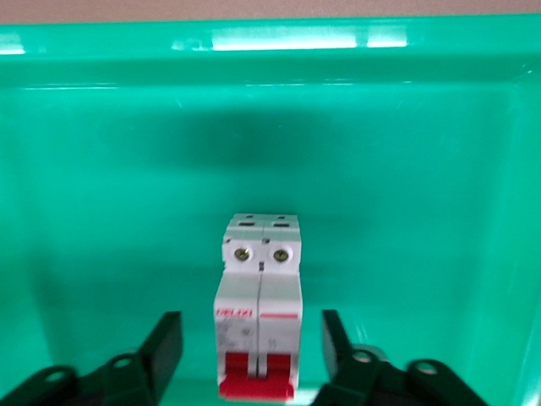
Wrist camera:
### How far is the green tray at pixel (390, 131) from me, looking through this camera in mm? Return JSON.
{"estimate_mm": 172}

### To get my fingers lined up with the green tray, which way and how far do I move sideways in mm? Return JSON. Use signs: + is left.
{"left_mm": -73}

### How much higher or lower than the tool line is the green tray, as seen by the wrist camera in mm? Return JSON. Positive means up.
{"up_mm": 97}

